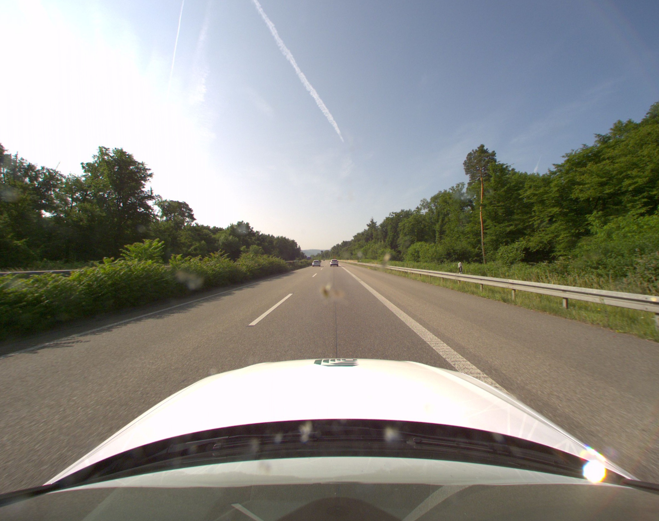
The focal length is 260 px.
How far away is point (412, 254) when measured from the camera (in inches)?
1794

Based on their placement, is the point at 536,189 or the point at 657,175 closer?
the point at 657,175

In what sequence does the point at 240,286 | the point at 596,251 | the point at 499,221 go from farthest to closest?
the point at 499,221
the point at 240,286
the point at 596,251

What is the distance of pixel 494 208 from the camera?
1531 inches

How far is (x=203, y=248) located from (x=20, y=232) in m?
33.2

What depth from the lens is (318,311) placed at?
7.75 meters

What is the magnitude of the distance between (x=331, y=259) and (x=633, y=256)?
165 feet

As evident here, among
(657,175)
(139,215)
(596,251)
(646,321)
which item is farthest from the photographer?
(139,215)

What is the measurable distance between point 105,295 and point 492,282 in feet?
42.3

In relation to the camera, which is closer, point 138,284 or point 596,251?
point 138,284

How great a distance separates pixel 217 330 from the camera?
234 inches

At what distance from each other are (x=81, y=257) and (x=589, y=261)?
5576 cm

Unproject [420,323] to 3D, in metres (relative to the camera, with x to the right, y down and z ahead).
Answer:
(2.17, 1.48, 6.26)

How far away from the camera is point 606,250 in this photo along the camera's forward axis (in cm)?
990

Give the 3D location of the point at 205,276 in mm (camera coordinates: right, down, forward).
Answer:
(-6071, 761, 13003)

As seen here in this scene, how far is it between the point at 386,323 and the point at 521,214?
168 feet

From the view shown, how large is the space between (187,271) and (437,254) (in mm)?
36945

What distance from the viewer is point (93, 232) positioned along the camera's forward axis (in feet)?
131

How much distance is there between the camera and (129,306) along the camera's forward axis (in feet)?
28.1

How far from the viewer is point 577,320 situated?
612 centimetres

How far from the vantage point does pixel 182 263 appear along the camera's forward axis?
11644mm

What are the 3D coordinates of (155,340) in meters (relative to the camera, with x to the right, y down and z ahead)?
(-3.42, 1.55, 5.24)
